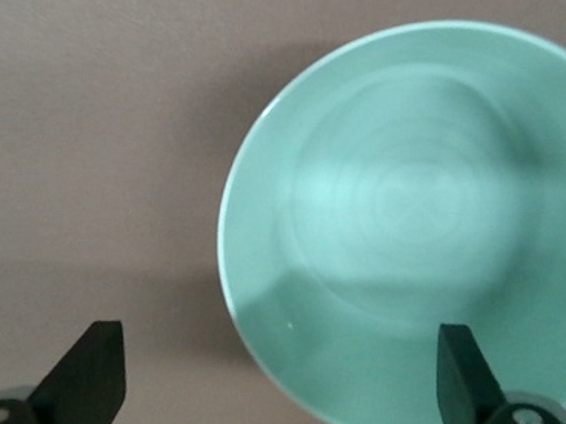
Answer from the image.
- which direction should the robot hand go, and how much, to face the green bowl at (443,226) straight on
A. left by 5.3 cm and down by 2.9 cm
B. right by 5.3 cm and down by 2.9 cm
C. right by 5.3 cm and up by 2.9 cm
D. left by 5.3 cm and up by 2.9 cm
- C
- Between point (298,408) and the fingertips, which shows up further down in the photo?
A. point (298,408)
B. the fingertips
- A
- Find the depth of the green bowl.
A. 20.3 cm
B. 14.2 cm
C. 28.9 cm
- A
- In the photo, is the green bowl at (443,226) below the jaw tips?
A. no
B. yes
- A
